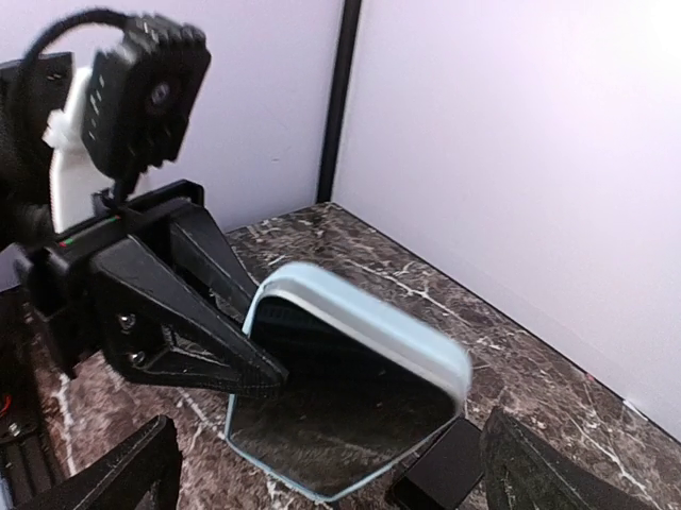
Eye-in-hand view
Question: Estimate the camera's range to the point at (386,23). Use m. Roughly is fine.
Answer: It's 0.64 metres away.

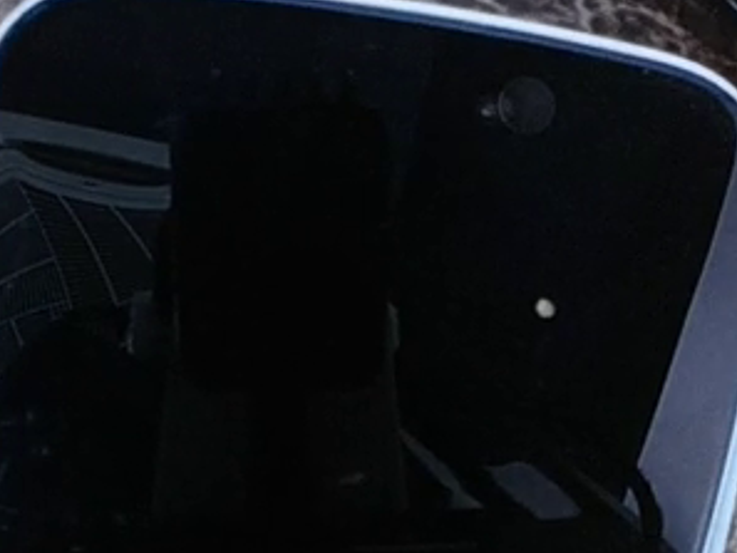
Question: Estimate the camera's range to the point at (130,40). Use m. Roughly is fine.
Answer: It's 0.07 metres away.

